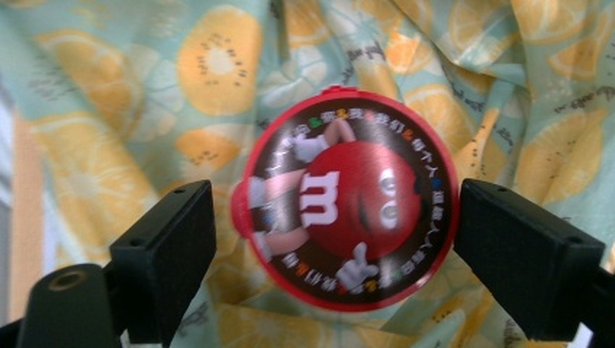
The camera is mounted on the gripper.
the candy tub at <347, 199> distance to camera:
9 cm
the spot at pixel <274, 174> to the spot at pixel <113, 137> straight line:
7 cm
